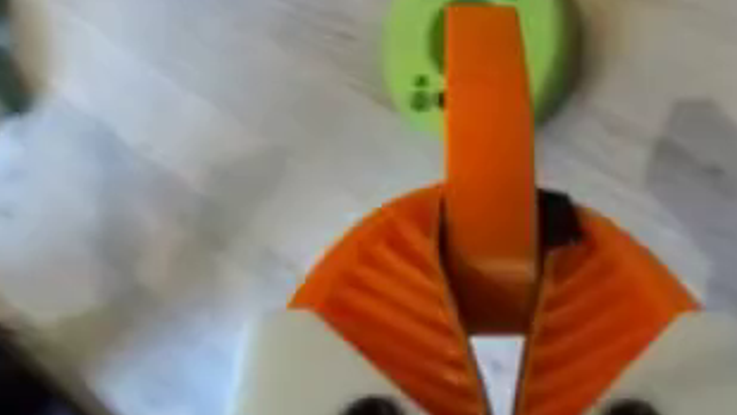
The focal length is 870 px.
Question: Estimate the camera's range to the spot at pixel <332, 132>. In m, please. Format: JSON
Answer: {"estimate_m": 0.437}

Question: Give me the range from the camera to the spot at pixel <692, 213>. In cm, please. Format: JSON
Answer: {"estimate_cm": 33.1}

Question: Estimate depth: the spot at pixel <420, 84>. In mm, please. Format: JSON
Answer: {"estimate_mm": 379}

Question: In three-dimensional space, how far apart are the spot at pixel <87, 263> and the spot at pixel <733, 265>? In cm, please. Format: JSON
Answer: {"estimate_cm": 36.4}

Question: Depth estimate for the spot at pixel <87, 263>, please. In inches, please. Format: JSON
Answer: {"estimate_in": 20.7}

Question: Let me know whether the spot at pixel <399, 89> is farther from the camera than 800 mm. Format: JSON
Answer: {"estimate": false}

